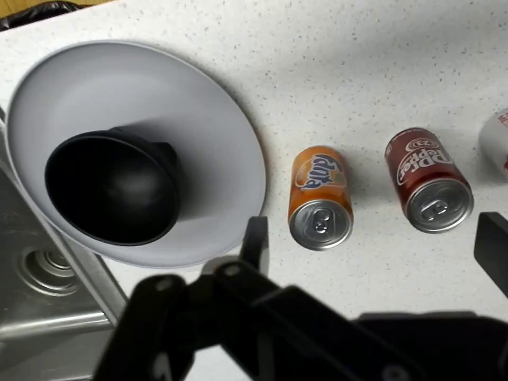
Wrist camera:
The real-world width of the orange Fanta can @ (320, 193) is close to 5.2 centimetres.
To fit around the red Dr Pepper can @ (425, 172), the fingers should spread 5.5 centimetres.
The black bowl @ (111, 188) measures 12.2 centimetres across.
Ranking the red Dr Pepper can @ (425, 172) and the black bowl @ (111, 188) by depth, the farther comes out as the black bowl.
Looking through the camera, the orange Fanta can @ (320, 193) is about 32.0 centimetres away.
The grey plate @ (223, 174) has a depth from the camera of 41.7 centimetres.
